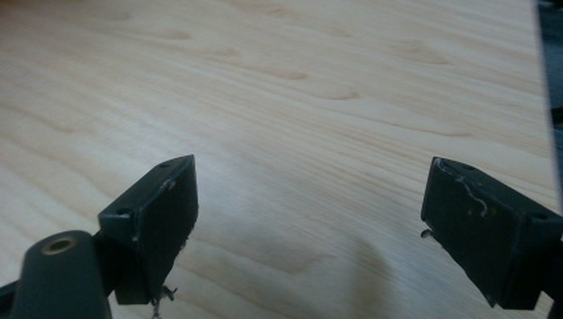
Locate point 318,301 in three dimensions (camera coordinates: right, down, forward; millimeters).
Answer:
(14, 52, 106)

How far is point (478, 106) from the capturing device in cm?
17.3

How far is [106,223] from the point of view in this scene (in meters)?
0.061

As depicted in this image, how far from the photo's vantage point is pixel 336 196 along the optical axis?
13.1cm

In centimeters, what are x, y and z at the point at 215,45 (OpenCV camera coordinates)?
(-4.3, -7.4, 18.9)

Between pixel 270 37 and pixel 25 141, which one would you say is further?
pixel 270 37

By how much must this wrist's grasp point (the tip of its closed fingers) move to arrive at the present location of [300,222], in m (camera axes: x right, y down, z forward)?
(0.000, 0.020, 0.010)

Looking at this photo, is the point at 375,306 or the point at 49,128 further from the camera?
the point at 49,128

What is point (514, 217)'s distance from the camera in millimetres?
63

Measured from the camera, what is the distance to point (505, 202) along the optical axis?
2.60 inches

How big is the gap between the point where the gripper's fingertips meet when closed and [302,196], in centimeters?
2.0

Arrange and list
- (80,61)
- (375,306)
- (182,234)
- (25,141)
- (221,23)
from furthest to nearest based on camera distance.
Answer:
(221,23) → (80,61) → (25,141) → (375,306) → (182,234)

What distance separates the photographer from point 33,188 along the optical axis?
123 millimetres

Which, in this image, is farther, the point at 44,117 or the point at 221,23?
the point at 221,23

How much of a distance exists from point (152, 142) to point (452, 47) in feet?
0.694

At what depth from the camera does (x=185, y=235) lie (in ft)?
0.282

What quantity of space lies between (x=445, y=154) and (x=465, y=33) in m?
0.129

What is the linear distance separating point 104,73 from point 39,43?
0.054 metres

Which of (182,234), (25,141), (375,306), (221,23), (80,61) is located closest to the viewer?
(182,234)

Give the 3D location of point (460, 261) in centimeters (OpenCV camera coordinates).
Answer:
(5.0, 2.8, 7.9)

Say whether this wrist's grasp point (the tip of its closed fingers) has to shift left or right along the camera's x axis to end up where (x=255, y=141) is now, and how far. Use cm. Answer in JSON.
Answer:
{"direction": "left", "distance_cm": 2.2}

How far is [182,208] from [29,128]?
116mm

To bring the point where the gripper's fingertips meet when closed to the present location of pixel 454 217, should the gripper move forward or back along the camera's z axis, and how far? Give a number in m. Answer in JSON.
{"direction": "back", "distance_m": 0.032}

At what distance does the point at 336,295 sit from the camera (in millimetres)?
107

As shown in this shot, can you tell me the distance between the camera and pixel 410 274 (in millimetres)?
113

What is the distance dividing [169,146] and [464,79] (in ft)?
0.610

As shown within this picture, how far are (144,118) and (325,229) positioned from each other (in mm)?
107
